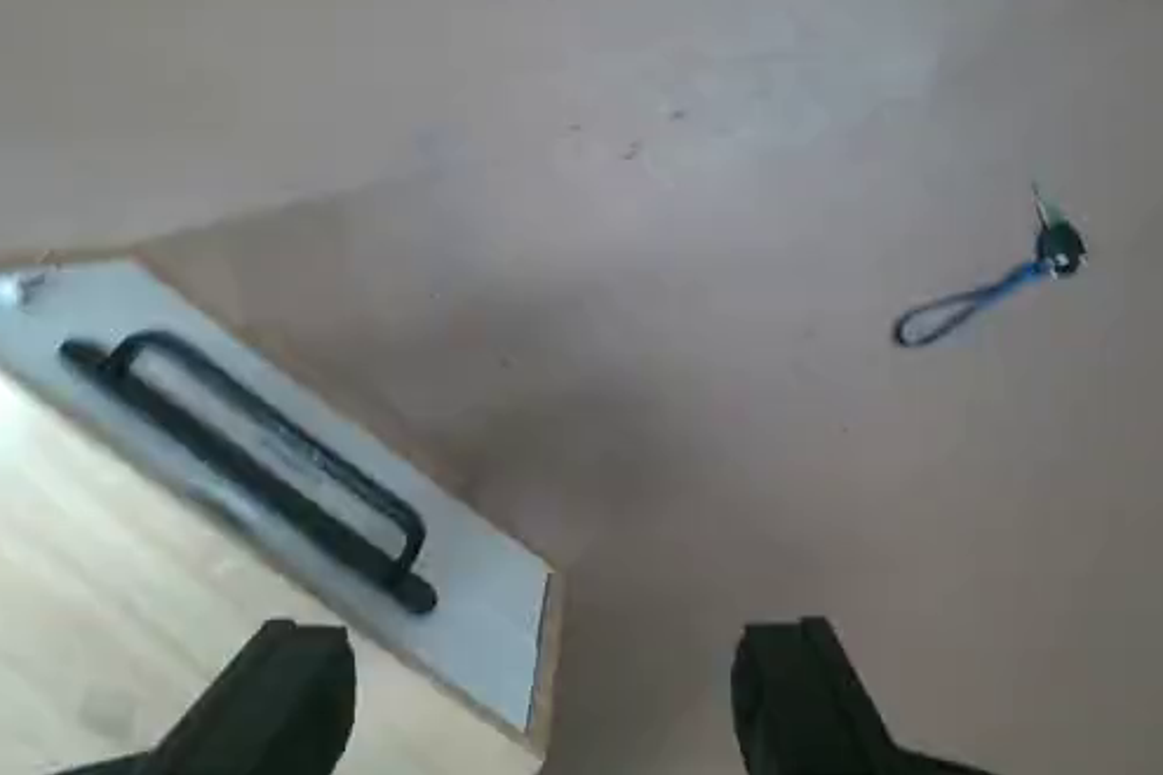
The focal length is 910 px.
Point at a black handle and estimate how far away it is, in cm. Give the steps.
Pixel: (111, 369)
Opposite edges: (240, 486), (290, 418)
Span in pixels = √((290 − 240)² + (486 − 418)²) = 84 px
Physical span ≈ 3.8 cm
Depth = focal length × physical span / span in pixels = 910 × 3.8 / 84 = 41.2 cm
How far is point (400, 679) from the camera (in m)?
0.39
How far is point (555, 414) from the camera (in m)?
0.57
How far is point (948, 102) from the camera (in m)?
0.55
